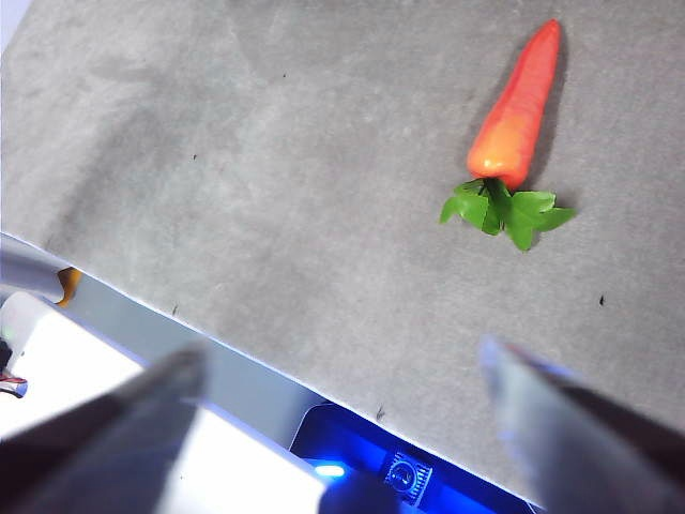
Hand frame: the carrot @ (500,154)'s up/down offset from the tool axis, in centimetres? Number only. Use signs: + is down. -1.9
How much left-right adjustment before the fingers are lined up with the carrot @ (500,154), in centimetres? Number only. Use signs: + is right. +9.9
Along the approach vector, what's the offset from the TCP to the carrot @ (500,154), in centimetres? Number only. 20.5
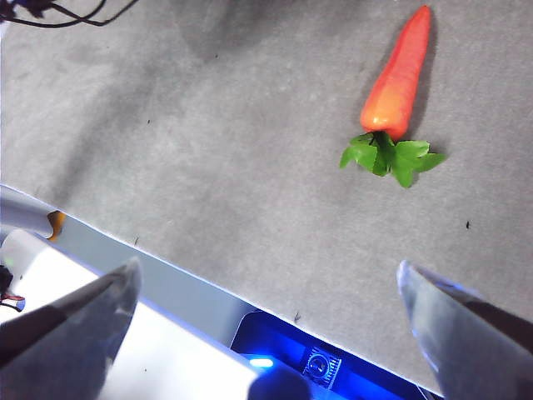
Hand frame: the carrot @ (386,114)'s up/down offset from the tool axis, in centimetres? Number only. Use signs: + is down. -2.4
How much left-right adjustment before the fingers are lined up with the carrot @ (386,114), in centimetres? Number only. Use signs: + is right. +9.5
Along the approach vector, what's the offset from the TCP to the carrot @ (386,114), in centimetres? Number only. 20.5
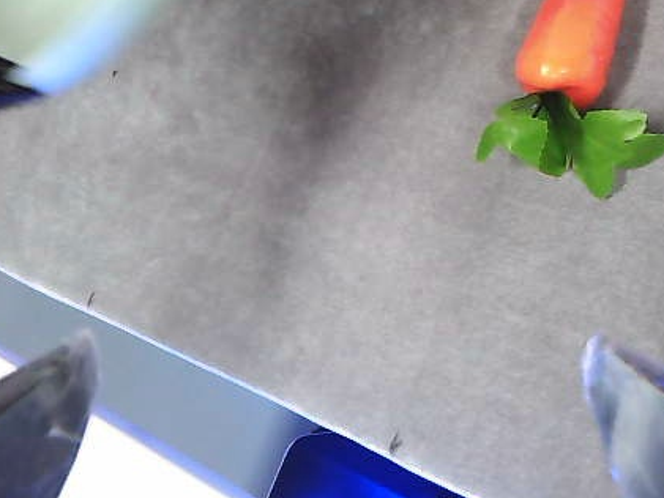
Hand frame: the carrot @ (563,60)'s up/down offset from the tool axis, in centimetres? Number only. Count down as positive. -2.4
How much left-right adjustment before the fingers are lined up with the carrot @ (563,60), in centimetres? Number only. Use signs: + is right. +9.7
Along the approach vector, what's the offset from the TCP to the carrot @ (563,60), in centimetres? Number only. 20.4
